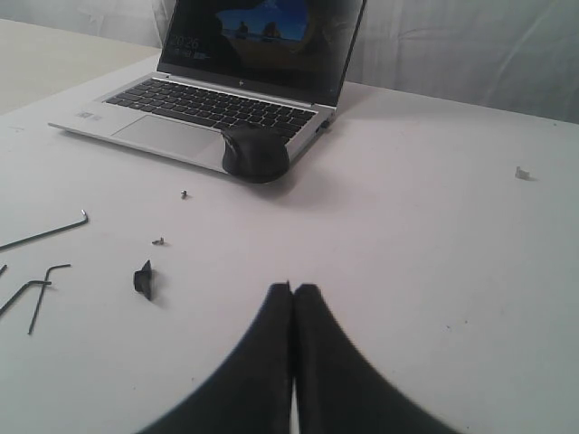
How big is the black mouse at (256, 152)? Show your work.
Actual size: about 6.4 cm
Opposite edges: (224, 154), (286, 152)
Apparent size = sqrt((286 - 224)^2 + (154 - 152)^2) = 62 px
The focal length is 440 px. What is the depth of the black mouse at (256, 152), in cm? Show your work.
Depth = focal length * actual size / apparent size = 440 * 6.4 / 62 = 45.4 cm
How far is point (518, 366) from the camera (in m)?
0.30
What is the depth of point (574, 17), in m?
0.66
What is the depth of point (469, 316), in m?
0.33
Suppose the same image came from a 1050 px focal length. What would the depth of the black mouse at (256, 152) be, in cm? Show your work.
Depth = focal length * actual size / apparent size = 1050 * 6.4 / 62 = 108.4 cm
